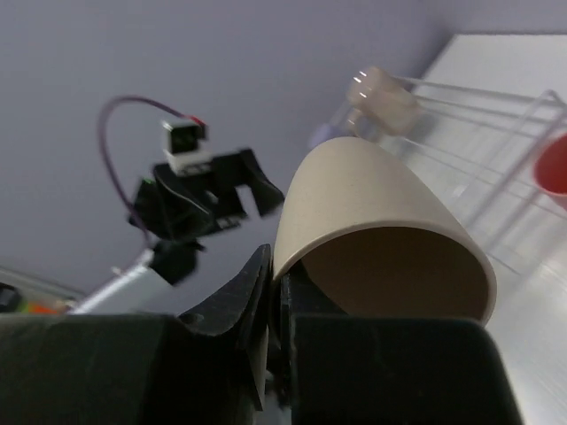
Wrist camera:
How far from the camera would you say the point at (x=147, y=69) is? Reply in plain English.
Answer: Roughly 0.691 m.
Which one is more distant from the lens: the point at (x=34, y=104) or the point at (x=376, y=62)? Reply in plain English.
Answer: Probably the point at (x=376, y=62).
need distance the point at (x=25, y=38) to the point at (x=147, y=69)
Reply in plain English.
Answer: Straight line: 0.206 m.
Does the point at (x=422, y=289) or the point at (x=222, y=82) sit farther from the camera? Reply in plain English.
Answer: Looks like the point at (x=222, y=82).
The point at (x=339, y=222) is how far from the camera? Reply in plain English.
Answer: It's about 0.107 m away.
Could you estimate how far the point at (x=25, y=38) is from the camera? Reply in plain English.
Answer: It's about 0.621 m away.
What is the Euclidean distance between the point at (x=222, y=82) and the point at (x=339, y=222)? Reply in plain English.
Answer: roughly 0.706 m
